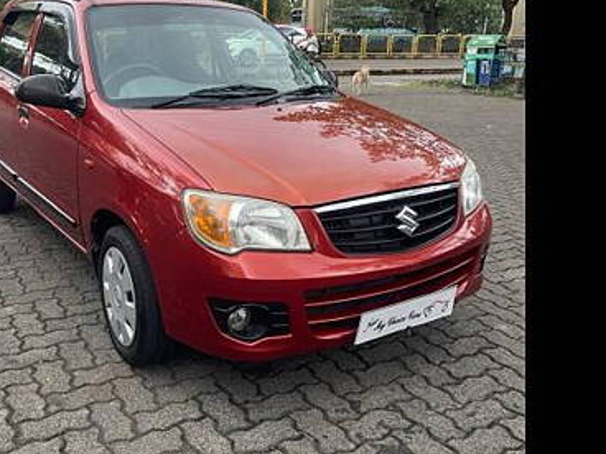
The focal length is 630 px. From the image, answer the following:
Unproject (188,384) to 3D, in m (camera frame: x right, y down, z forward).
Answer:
(-0.49, 0.68, 2.69)

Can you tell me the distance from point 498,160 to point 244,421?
21.0 ft

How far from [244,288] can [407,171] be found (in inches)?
35.0

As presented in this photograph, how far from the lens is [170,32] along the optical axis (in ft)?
11.2

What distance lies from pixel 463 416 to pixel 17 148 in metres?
3.03

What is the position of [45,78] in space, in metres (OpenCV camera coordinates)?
(-1.26, -0.73, 2.93)

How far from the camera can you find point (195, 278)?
2.30m

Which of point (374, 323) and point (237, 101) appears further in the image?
point (237, 101)

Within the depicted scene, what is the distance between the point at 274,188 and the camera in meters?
2.34

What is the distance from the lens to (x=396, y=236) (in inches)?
99.3

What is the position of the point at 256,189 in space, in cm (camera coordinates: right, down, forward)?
(-17, -14, 232)

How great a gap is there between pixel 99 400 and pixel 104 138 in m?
1.14

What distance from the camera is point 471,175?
3.04 m

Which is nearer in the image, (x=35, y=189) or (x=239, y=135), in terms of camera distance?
(x=239, y=135)

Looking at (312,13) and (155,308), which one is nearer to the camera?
(155,308)

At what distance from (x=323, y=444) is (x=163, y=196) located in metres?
1.10

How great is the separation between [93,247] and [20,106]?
137cm

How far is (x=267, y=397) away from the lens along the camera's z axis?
2.64m

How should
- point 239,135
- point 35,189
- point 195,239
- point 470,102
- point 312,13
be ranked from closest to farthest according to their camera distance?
point 195,239, point 239,135, point 35,189, point 470,102, point 312,13

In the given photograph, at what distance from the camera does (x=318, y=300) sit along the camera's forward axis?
2.32 metres

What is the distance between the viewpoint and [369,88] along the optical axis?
58.7 feet

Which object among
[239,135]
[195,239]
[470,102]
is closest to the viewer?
[195,239]

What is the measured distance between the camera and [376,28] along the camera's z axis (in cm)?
4421
